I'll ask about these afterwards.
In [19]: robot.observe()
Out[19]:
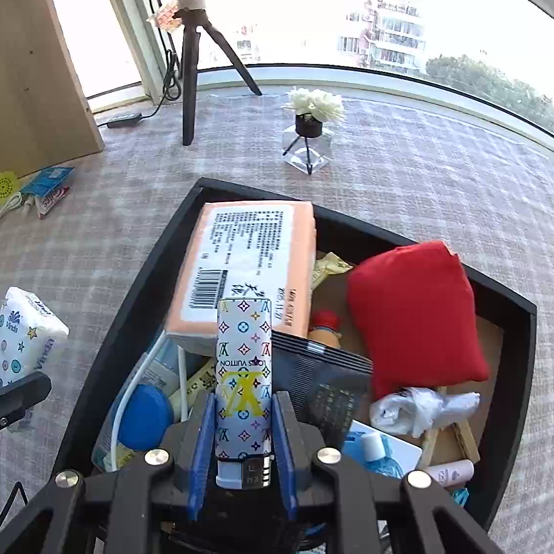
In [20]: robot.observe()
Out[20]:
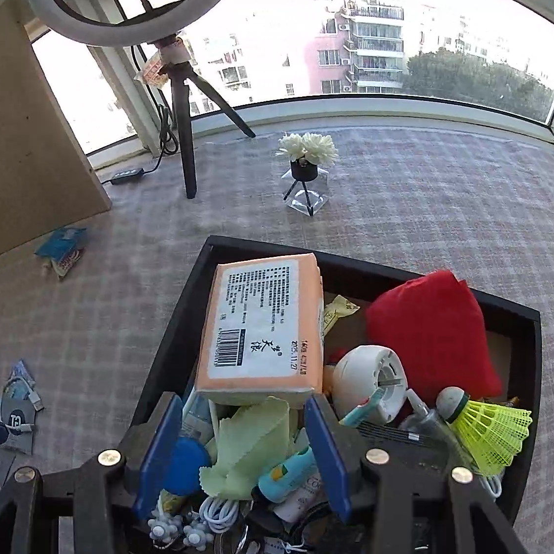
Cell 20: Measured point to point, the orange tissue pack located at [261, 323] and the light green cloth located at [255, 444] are 84 mm apart.
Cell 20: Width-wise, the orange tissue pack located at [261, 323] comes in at 89 mm.
